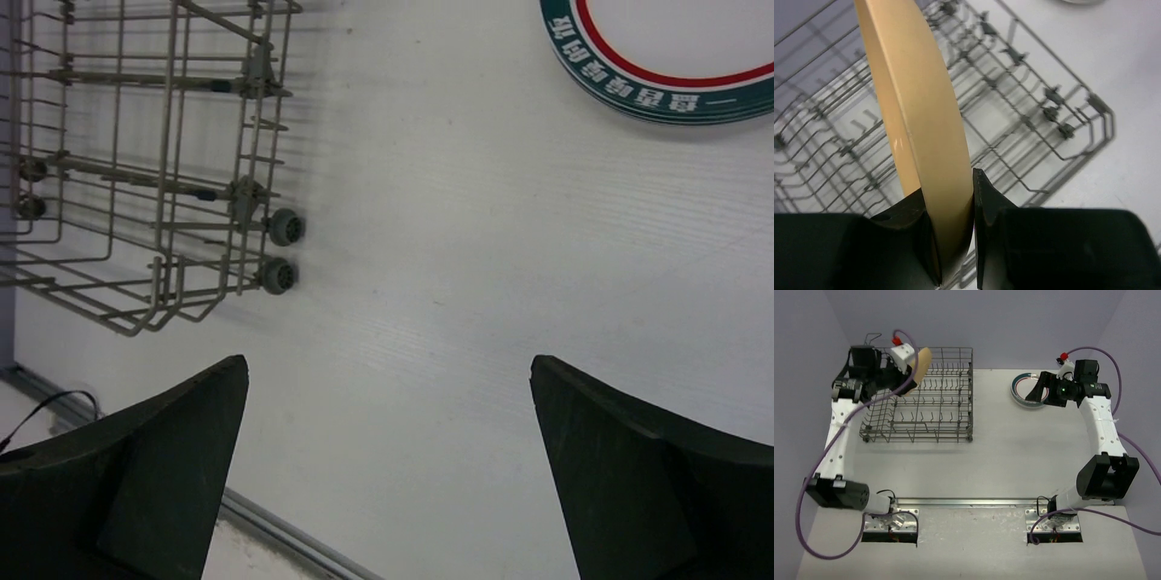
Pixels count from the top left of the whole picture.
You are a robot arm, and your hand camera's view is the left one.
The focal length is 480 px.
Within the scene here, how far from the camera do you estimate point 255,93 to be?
37.9 cm

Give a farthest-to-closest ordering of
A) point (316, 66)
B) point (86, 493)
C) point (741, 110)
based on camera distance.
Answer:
point (316, 66) > point (741, 110) > point (86, 493)

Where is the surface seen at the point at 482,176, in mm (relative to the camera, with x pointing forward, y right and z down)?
(373, 71, -91)

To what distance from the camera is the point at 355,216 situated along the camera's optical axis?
43.0cm

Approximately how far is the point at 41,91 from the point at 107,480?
75.6 cm

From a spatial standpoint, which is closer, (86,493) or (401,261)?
(86,493)

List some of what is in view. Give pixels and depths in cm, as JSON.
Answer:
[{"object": "rack", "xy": [146, 158], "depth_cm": 55.7}, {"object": "white table", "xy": [460, 314], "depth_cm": 39.0}, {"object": "green-rimmed plate", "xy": [659, 73], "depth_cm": 29.8}]

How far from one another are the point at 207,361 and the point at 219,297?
17.3 centimetres

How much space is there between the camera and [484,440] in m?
0.388

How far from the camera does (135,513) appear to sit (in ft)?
0.277

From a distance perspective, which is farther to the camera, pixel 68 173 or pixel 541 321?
pixel 68 173

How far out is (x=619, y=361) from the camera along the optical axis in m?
0.336

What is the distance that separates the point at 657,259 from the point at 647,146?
0.250 feet

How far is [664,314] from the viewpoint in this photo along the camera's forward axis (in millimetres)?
320

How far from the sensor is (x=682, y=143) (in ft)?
1.012

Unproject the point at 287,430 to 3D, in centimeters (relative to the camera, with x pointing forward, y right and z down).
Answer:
(48.7, -10.9, 14.1)

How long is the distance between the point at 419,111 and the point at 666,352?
0.263 meters

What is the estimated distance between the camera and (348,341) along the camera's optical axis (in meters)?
0.444
